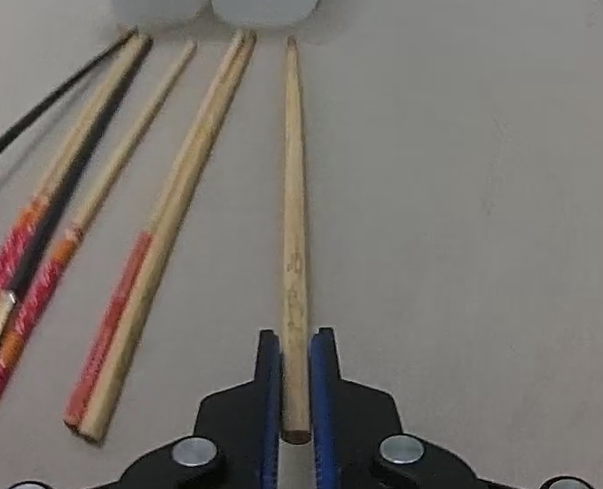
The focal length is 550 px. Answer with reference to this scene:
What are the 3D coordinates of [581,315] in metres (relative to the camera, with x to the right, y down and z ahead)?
(0.090, 0.024, 0.158)

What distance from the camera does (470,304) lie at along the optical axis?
0.17 meters

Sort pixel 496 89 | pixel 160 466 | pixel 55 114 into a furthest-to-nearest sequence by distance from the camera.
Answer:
pixel 55 114 > pixel 496 89 > pixel 160 466

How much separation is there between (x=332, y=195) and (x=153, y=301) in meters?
0.08

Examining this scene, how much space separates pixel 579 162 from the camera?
0.664ft

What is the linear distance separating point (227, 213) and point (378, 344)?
0.08 m

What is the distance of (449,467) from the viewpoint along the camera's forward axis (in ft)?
0.24

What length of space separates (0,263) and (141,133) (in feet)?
0.31

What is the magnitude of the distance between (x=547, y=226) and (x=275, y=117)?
131mm

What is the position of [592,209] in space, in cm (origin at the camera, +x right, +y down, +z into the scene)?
(11.1, -1.2, 18.6)

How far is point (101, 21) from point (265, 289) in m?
0.28

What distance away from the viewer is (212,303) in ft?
0.60

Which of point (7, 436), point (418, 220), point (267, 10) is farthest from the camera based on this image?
point (267, 10)

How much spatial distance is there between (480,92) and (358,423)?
0.20m

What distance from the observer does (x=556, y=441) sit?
134 mm

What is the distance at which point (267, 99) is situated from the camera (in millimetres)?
258

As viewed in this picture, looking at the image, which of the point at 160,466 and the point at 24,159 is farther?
the point at 24,159

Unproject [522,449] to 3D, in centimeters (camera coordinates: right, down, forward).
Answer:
(6.1, 5.7, 13.4)

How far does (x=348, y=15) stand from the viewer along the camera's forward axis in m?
0.31

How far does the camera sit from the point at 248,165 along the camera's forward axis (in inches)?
8.92

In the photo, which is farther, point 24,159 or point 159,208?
point 24,159

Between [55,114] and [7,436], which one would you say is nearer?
[7,436]

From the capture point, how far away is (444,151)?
8.54 inches
